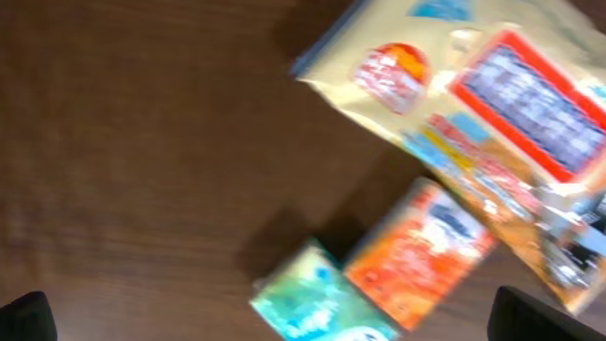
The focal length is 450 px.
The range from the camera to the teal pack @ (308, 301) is 258 mm.
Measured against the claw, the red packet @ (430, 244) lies right.
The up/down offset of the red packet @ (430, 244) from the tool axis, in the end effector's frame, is 83 mm down.
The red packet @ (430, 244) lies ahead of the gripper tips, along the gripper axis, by 134 mm.
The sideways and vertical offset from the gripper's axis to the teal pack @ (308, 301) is 20 mm to the right and 117 mm down.
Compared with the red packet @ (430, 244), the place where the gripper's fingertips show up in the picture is lower.
